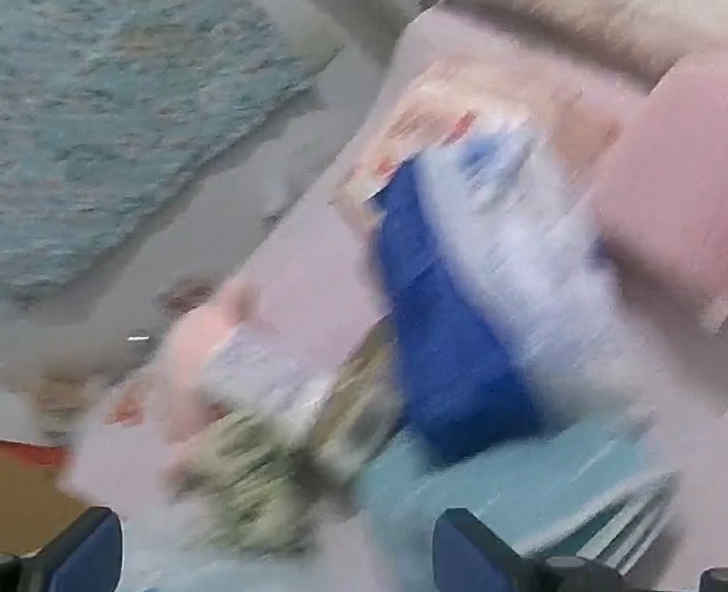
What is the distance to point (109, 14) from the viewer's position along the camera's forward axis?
63.25 inches

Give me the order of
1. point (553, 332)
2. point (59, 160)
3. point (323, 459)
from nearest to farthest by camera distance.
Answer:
point (553, 332) < point (323, 459) < point (59, 160)

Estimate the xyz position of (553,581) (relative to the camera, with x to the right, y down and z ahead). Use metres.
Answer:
(0.026, 0.037, 0.093)

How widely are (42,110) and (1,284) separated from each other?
1.564ft

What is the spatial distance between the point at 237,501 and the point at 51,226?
161.3 cm

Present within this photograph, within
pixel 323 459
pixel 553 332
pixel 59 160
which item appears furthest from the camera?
pixel 59 160

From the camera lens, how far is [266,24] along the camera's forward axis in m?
1.69

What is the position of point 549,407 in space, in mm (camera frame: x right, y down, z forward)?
(65, 38, 255)

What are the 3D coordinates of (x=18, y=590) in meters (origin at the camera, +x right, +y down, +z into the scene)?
(-0.045, 0.038, 0.085)

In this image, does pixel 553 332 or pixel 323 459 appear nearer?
pixel 553 332

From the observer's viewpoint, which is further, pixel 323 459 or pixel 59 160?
pixel 59 160

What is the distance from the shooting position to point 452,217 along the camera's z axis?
0.28m

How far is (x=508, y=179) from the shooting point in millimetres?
286

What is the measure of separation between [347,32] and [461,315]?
63.50 inches

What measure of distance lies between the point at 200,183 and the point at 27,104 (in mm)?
478

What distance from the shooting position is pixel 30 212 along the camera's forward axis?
175.2cm

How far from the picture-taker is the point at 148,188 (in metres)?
1.80

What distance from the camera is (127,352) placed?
1956mm

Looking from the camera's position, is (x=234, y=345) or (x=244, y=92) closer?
(x=234, y=345)

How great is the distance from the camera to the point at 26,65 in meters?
1.61

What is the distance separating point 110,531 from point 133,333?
6.323 ft

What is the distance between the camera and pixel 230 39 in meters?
1.69

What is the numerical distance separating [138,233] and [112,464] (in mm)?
1249
